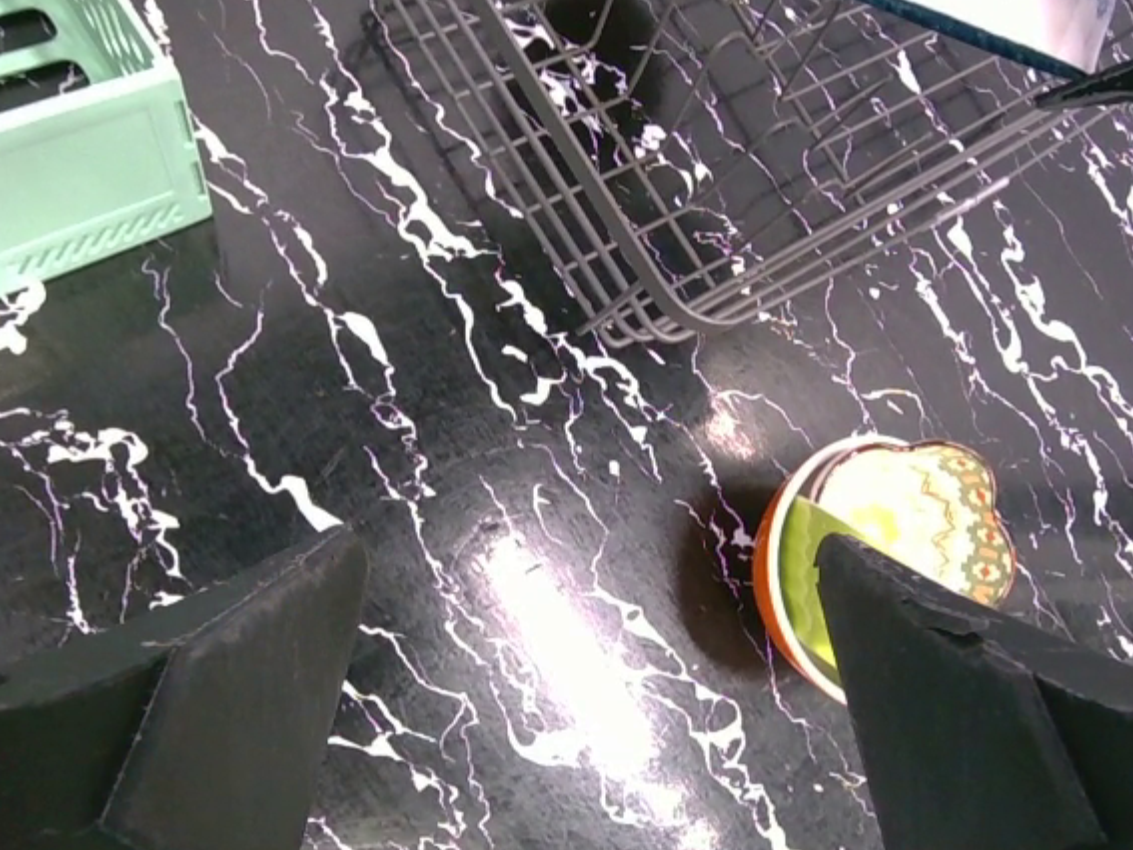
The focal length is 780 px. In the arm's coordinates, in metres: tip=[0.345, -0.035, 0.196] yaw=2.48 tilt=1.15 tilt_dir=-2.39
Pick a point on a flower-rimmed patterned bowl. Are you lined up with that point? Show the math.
Flower-rimmed patterned bowl: pixel (918, 503)
Spot straight below the gripper: (448, 605)
Gap right in the picture: about 0.201 m
Gap up in the picture: about 0.049 m
Picture right, in the arm's axes = (cos(yaw), sin(yaw)) = (cos(2.48), sin(2.48)) = (-0.789, 0.614)
Picture up, in the arm's axes = (-sin(yaw), cos(yaw)) = (-0.614, -0.789)
Move = gap right * picture right + gap up * picture up = 0.201 * (-0.789, 0.614) + 0.049 * (-0.614, -0.789) = (-0.189, 0.085) m
Target = tip + move = (0.345, -0.035) + (-0.189, 0.085) = (0.156, 0.050) m
Distance to move = sqrt((-0.189)^2 + 0.085^2) = 0.207 m
Lined up (within 0.02 m)? 0.207 >= 0.02, so no
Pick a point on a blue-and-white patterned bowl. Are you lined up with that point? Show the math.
Blue-and-white patterned bowl: pixel (1044, 15)
Spot straight below the gripper: (448, 605)
Gap right in the picture: about 0.143 m
Gap up in the picture: about 0.172 m
Picture right, in the arm's axes = (cos(yaw), sin(yaw)) = (cos(2.48), sin(2.48)) = (-0.789, 0.614)
Picture up, in the arm's axes = (-sin(yaw), cos(yaw)) = (-0.614, -0.789)
Move = gap right * picture right + gap up * picture up = 0.143 * (-0.789, 0.614) + 0.172 * (-0.614, -0.789) = (-0.218, -0.048) m
Target = tip + move = (0.345, -0.035) + (-0.218, -0.048) = (0.127, -0.083) m
Distance to move = sqrt((-0.218)^2 + (-0.048)^2) = 0.223 m
Lined up (within 0.02 m)? 0.223 >= 0.02, so no
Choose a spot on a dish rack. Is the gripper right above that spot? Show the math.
Dish rack: pixel (822, 129)
Spot straight below the gripper: (448, 605)
Gap right in the picture: about 0.193 m
Gap up in the picture: about 0.271 m
Picture right, in the arm's axes = (cos(yaw), sin(yaw)) = (cos(2.48), sin(2.48)) = (-0.789, 0.614)
Picture up, in the arm's axes = (-sin(yaw), cos(yaw)) = (-0.614, -0.789)
Move = gap right * picture right + gap up * picture up = 0.193 * (-0.789, 0.614) + 0.271 * (-0.614, -0.789) = (-0.319, -0.095) m
Target = tip + move = (0.345, -0.035) + (-0.319, -0.095) = (0.026, -0.130) m
Distance to move = sqrt((-0.319)^2 + (-0.095)^2) = 0.333 m
Lined up (within 0.02 m)? 0.333 >= 0.02, so no
